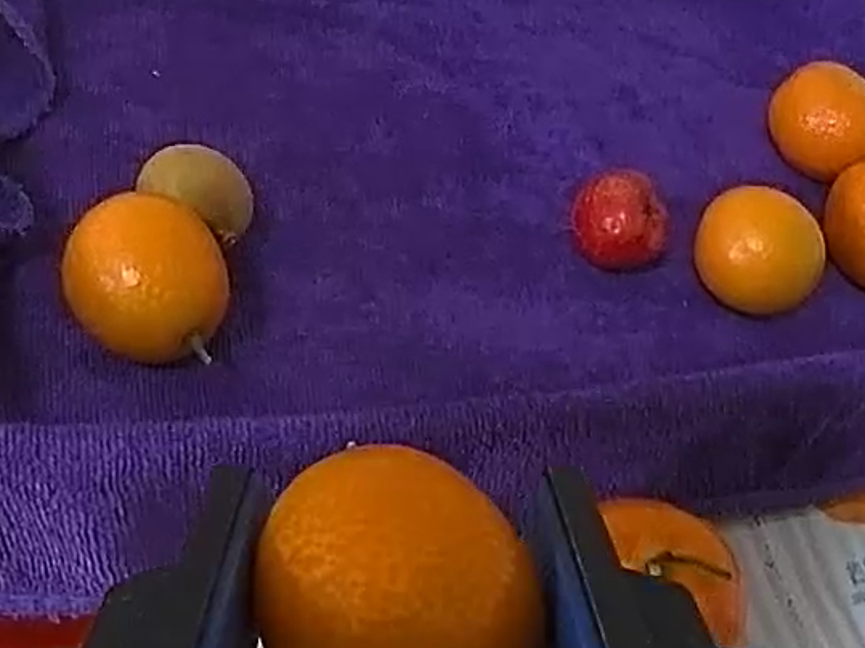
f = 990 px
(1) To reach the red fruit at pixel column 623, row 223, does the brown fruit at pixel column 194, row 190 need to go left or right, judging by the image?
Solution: Right
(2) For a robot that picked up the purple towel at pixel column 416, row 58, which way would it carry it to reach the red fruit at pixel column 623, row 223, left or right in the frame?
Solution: Right
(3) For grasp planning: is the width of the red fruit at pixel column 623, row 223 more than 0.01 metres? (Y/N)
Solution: Y
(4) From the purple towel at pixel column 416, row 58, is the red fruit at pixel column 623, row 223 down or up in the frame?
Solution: Down
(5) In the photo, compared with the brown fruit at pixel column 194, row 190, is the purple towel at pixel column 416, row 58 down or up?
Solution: Up
